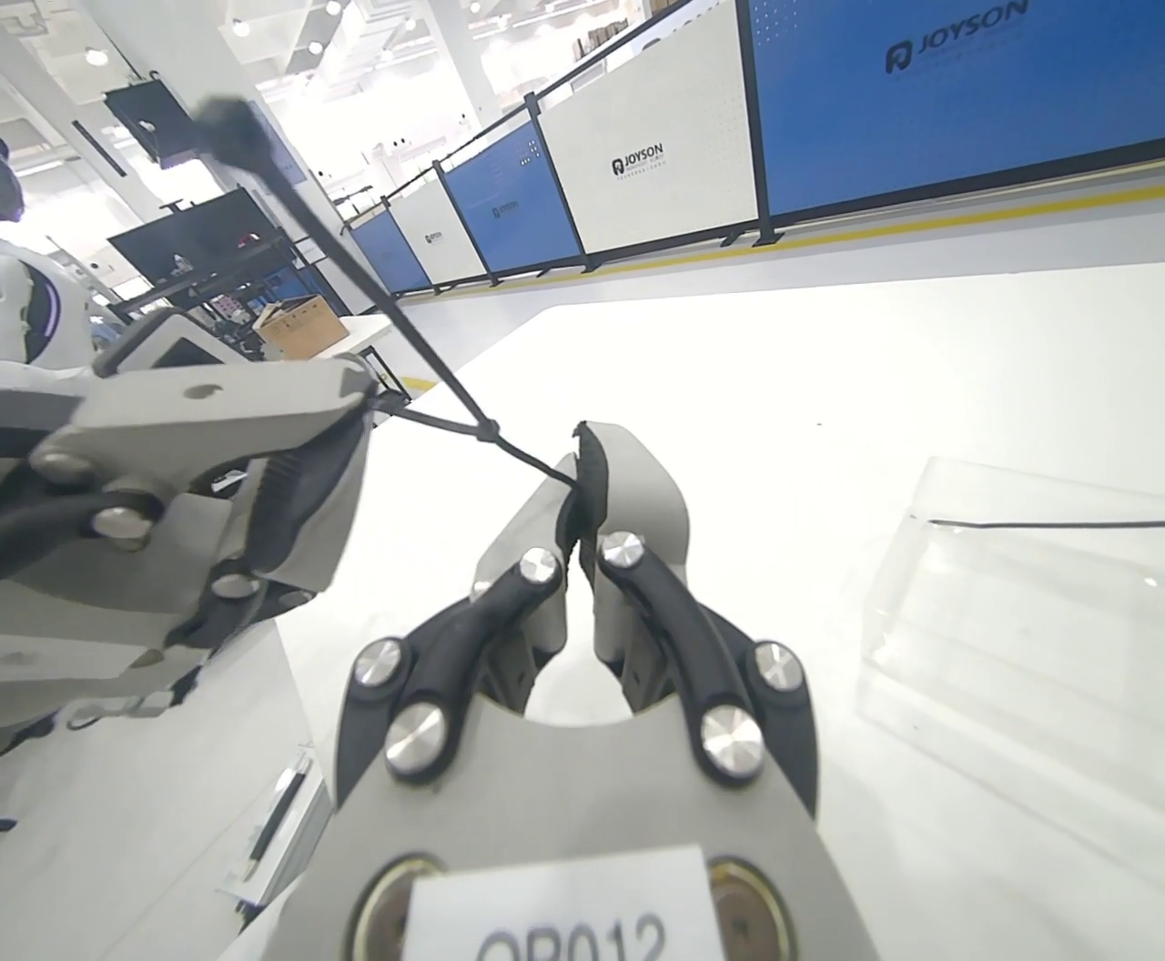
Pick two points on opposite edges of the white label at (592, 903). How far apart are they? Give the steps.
Real span ≈ 3.2 cm
Endpoints: (410, 903), (712, 903)
Apparent span = 712 − 410 = 302 px
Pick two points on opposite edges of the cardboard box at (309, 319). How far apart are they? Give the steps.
Real span ≈ 22.6 cm
Endpoints: (274, 345), (328, 305)
Apparent span = √((328 − 274)² + (345 − 305)²) = 67 px
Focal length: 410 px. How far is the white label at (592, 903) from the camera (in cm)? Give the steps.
Depth = focal length × real span ÷ apparent span = 410 × 3.2 ÷ 302 = 4.3 cm
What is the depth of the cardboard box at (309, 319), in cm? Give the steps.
Depth = focal length × real span ÷ apparent span = 410 × 22.6 ÷ 67 = 138.3 cm
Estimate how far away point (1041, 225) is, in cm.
139.9
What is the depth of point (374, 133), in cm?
421.9
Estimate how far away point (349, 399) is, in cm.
8.2
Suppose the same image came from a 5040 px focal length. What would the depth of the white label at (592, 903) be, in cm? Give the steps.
Depth = focal length × real span ÷ apparent span = 5040 × 3.2 ÷ 302 = 53.4 cm
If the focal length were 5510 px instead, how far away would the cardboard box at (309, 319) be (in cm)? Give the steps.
Depth = focal length × real span ÷ apparent span = 5510 × 22.6 ÷ 67 = 1858.6 cm
